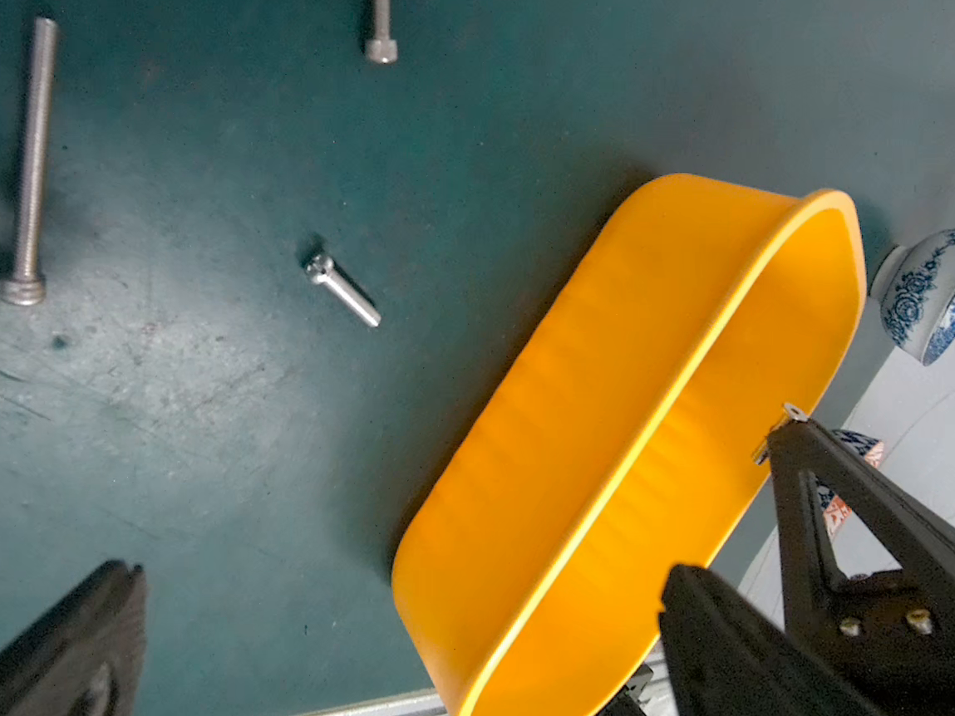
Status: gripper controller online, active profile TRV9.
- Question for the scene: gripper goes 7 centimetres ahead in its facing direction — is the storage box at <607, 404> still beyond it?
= Yes
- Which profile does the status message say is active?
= The active profile is TRV9.
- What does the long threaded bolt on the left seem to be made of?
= It seems to be made of metal.
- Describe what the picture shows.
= Several metal screws and a yellow bin rest on a dark green surface, with blue-and-white patterned crockery at the right and dark gripper parts at the edges.
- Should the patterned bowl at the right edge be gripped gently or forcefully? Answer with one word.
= Gently
